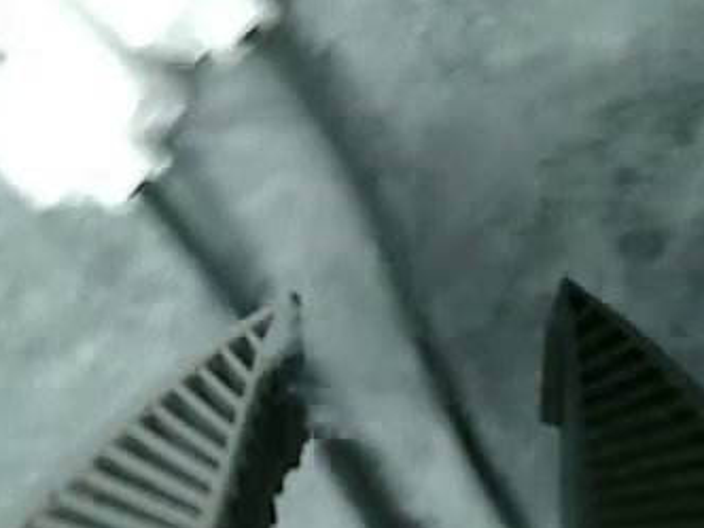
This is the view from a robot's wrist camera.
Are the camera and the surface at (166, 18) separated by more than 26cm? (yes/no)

no

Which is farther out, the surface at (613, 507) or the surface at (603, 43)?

The surface at (603, 43) is farther.

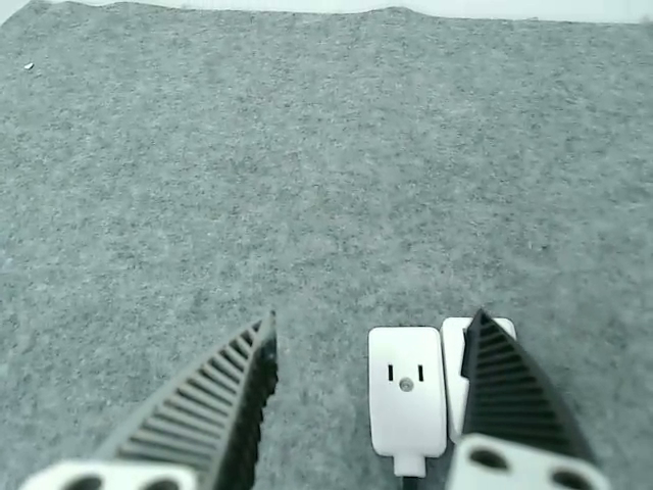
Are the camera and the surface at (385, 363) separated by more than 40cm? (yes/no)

no

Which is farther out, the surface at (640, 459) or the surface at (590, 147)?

The surface at (590, 147) is farther.

